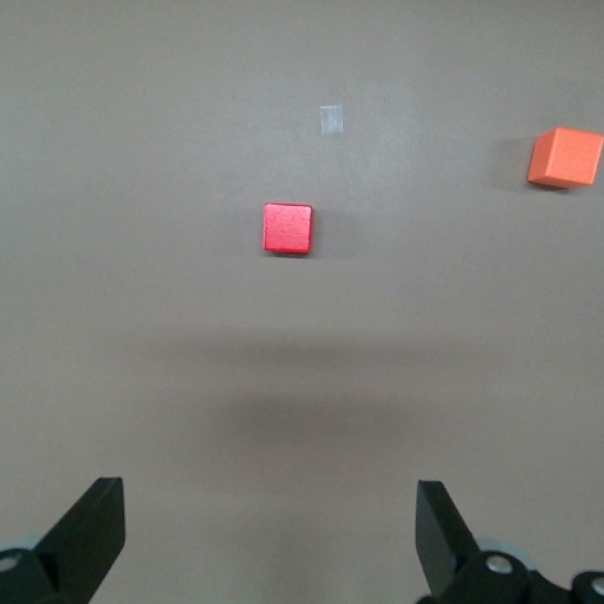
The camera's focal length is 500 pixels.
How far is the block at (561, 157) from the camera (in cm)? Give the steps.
Real size ≈ 6.2 cm
Opposite edges: (534, 152), (598, 164)
Size in pixels = sqrt((598 - 534)^2 + (164 - 152)^2) = 65 px
Distance from the camera = focal length * real size / size in pixels = 500 * 6.2 / 65 = 47.7 cm
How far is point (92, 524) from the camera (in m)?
0.128
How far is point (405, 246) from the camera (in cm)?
55.6
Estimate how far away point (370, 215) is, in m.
0.552
